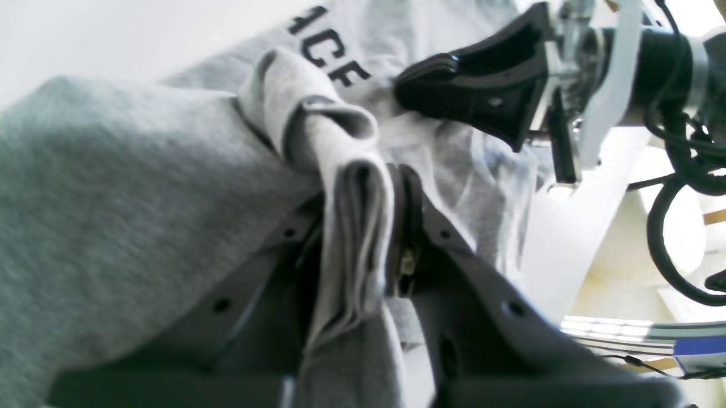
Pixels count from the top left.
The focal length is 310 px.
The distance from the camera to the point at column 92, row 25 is 11.9 cm.
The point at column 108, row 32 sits 12.0 cm from the camera.
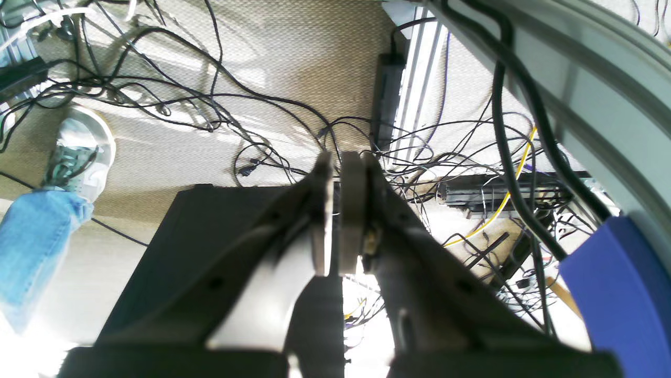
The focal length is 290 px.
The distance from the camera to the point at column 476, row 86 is 61.5 cm.
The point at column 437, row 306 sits 6.1 cm from the camera.
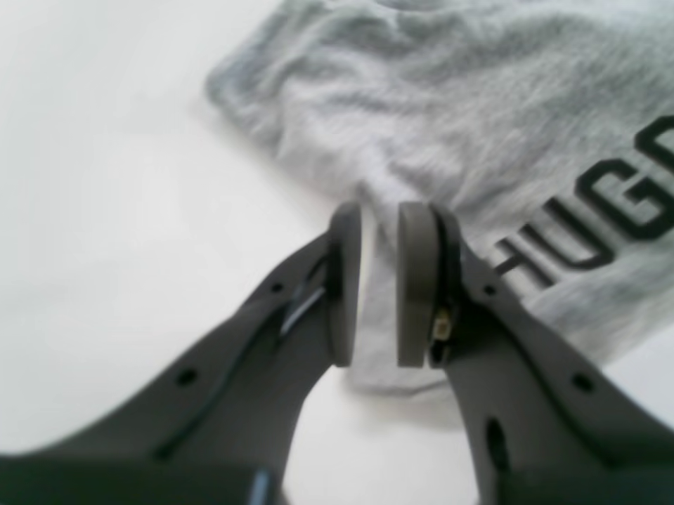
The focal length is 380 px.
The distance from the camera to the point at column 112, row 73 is 24.8 cm.
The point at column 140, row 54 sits 25.0 cm from the camera.
